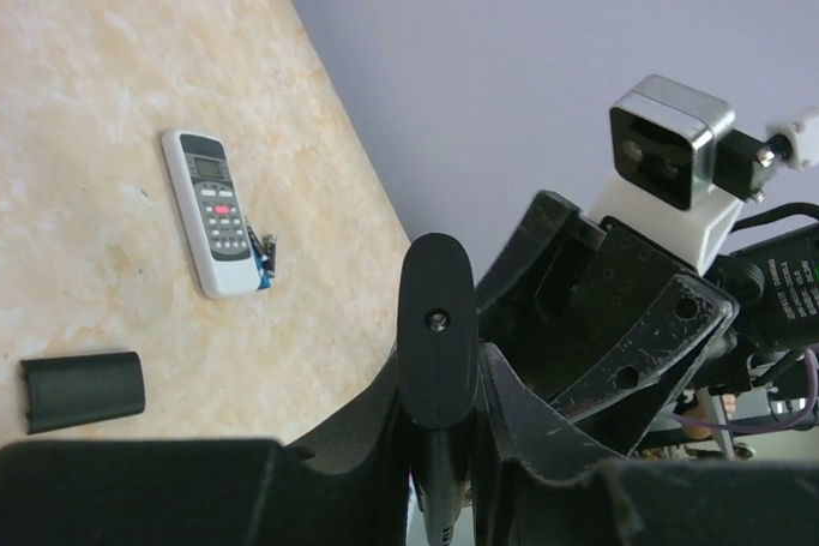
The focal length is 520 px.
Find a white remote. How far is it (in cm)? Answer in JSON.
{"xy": [217, 228], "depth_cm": 40.5}
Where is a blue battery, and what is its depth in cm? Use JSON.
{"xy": [264, 280], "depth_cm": 45.3}
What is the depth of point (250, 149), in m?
0.49
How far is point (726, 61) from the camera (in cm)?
63.9
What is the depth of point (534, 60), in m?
0.68
